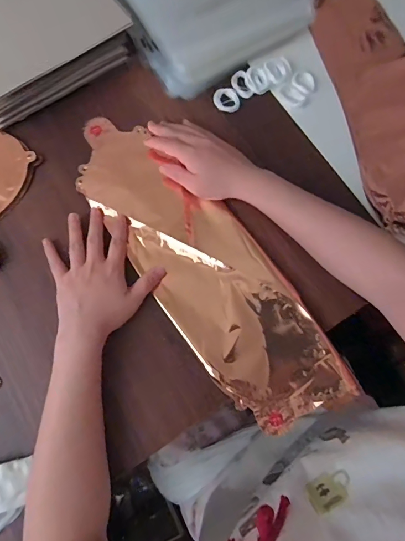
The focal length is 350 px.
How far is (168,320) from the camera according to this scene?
39.9 cm

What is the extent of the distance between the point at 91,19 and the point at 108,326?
36.8cm

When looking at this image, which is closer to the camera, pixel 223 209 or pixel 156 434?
pixel 156 434

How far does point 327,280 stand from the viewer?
1.338 ft

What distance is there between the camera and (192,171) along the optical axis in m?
0.40

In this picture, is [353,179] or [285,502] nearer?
[285,502]

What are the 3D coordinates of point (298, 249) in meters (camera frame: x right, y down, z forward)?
(0.114, -0.025, 0.416)

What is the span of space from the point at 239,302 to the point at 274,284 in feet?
0.15

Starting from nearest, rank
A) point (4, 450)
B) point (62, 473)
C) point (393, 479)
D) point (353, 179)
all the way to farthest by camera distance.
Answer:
point (393, 479)
point (62, 473)
point (4, 450)
point (353, 179)

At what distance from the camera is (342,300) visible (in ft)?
1.33

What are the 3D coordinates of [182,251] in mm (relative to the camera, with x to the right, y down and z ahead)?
(-24, -22, 410)

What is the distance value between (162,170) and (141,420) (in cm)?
28.8

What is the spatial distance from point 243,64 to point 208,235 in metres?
0.26

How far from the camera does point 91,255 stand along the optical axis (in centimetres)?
39.5

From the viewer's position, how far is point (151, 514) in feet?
1.88

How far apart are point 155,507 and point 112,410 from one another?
32.5 cm

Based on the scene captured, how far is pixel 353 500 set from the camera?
275 mm

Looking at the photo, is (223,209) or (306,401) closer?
(306,401)

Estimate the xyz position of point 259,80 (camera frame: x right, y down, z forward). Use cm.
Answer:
(7.6, -25.4, 46.6)

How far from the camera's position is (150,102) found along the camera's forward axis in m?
0.46

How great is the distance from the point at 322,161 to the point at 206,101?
0.17m

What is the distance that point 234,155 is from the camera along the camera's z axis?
1.332 feet

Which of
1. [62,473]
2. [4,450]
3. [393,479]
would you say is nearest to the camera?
[393,479]
